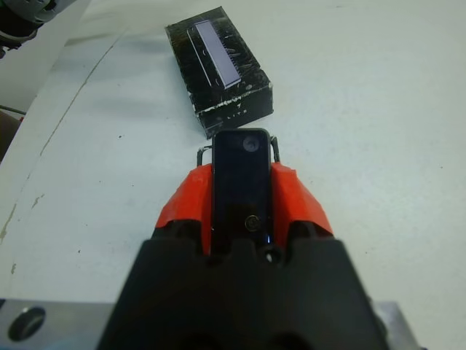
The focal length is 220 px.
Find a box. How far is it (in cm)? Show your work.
Position in the image: (228, 87)
Edge pixels: (185, 83), (254, 56)
Apparent size = √((254 − 185)² + (83 − 56)²) = 74 px
True size ≈ 5.0 cm
Depth = focal length × true size / apparent size = 220 × 5.0 / 74 = 14.9 cm
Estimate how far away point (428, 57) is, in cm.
15.7
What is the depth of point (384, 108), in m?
0.14
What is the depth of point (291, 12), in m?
0.20
